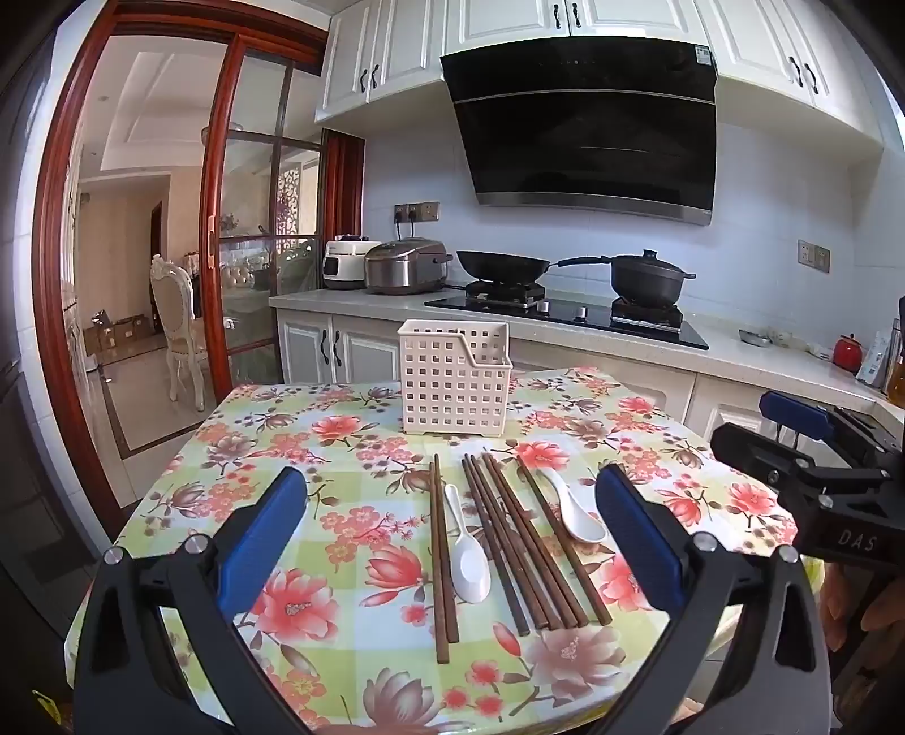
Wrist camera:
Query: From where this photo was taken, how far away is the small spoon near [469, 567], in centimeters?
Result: Depth: 24.9 cm.
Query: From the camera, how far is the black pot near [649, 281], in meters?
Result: Depth: 0.813 m.
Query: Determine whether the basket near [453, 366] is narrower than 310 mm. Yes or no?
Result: yes
